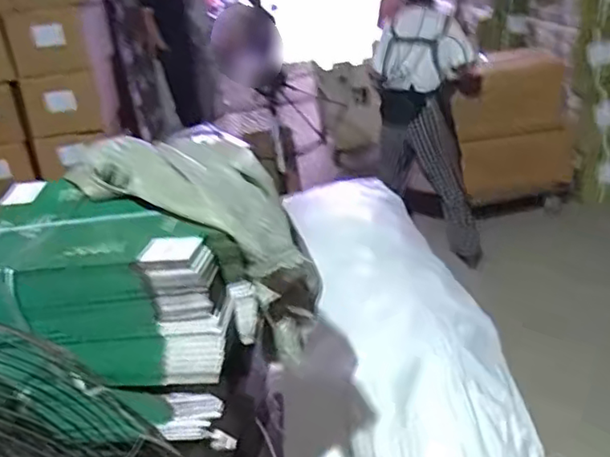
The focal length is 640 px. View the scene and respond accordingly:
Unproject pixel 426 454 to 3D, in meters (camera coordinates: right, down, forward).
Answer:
(0.304, 0.568, 1.599)

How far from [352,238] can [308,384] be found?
31.84 inches

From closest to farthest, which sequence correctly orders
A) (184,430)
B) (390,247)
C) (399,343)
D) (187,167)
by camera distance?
(184,430)
(187,167)
(399,343)
(390,247)

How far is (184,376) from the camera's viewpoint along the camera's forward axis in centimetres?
105.0

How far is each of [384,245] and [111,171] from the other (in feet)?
4.46

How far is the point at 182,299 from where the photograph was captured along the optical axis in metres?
1.01

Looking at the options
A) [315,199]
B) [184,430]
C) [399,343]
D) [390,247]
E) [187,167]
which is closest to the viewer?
[184,430]

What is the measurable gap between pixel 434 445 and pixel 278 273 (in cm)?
81.8

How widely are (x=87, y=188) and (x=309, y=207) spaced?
61.49 inches

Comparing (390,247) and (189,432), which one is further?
(390,247)

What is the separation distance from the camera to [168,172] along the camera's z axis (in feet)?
3.88

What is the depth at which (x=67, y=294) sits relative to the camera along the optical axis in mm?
1034

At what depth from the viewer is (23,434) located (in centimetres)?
97.2

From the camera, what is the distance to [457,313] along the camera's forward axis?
79.88 inches

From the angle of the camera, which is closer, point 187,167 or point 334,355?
point 187,167

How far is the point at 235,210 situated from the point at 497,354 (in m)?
1.21

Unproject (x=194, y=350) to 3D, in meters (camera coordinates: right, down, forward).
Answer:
(-0.182, 0.202, 1.042)

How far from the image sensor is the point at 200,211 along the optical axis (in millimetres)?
1109

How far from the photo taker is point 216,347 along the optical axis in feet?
3.39

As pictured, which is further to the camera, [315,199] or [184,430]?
[315,199]

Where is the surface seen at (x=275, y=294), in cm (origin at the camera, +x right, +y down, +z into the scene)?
(-5.1, 11.5, 110.5)

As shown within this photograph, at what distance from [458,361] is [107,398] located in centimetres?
111.7

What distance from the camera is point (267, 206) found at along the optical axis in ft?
3.74
